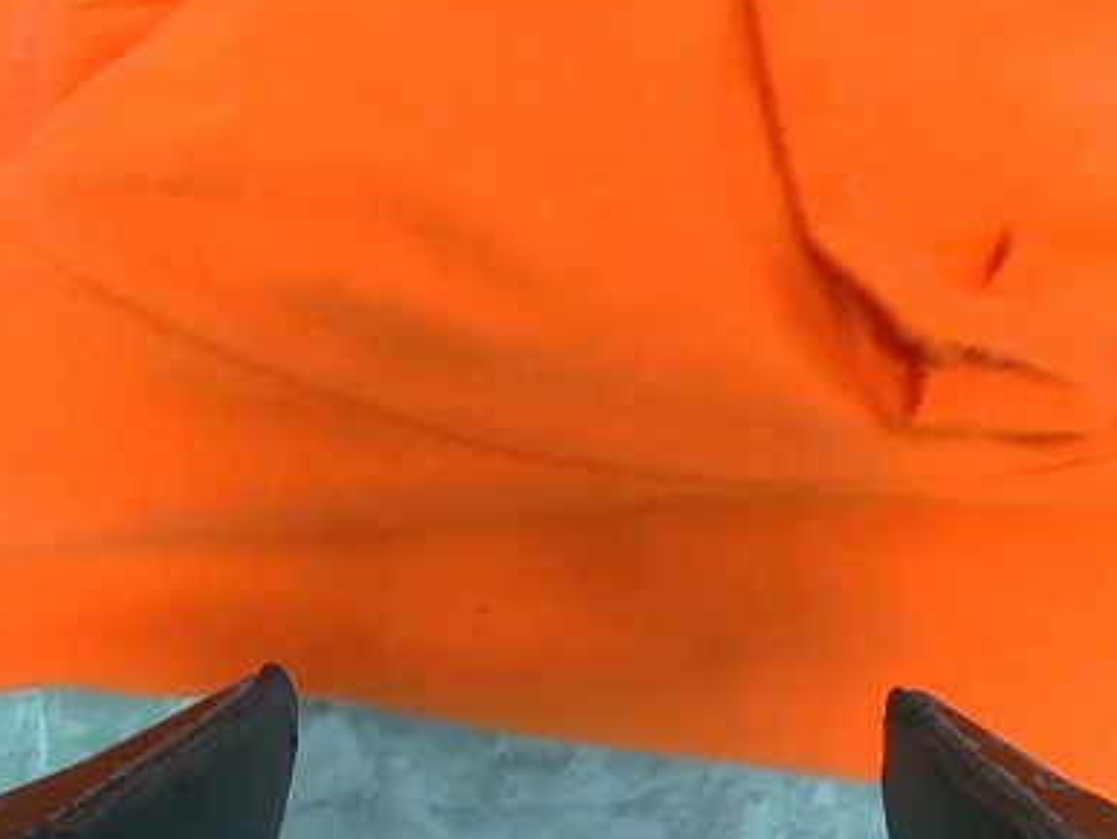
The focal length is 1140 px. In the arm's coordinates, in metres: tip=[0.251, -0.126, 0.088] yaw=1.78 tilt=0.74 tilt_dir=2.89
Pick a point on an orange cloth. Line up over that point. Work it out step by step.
Orange cloth: pixel (681, 313)
Going straight down, the gripper lands at: (454, 581)
Offset right in the image ≈ 0.038 m
Offset up in the image ≈ 0.050 m
Image right, in the arm's axes = (cos(yaw), sin(yaw)) = (cos(1.78), sin(1.78)) = (-0.208, 0.978)
Image up, in the arm's axes = (-sin(yaw), cos(yaw)) = (-0.978, -0.208)
Move = offset right × image right + offset up × image up = 0.038 × (-0.208, 0.978) + 0.050 × (-0.978, -0.208) = (-0.057, 0.027) m
New position = tip + move = (0.251, -0.126) + (-0.057, 0.027) = (0.194, -0.099) m
Distance to move = √((-0.057)² + 0.027²) = 0.063 m
Lined up already (within 0.02 m)? 0.063 ≥ 0.02, so no
